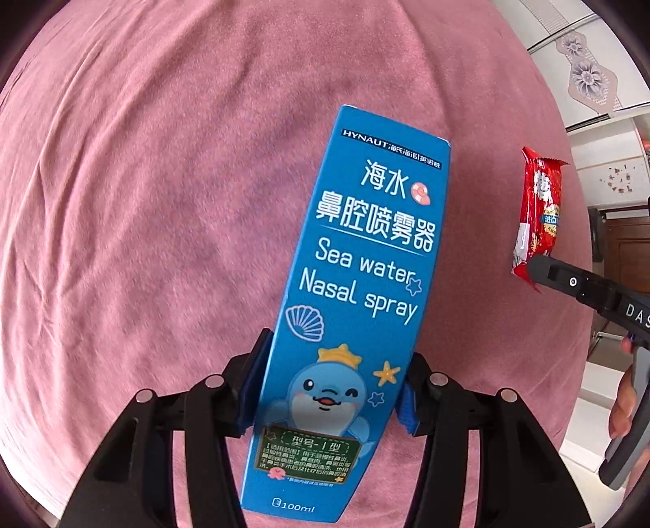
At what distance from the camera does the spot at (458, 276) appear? Maybe 13.5 centimetres.
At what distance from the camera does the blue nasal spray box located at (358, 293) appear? Maybe 7.5 centimetres.
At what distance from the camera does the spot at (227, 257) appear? Maybe 11.0 centimetres.
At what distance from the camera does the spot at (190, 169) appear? Maybe 10.4 centimetres.
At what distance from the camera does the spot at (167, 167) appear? Maybe 10.1 centimetres.
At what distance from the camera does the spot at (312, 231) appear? Maybe 7.5 centimetres.
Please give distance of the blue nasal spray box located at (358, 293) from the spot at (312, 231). My estimate is 2.3 centimetres.
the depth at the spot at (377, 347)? 7.6 centimetres or so.
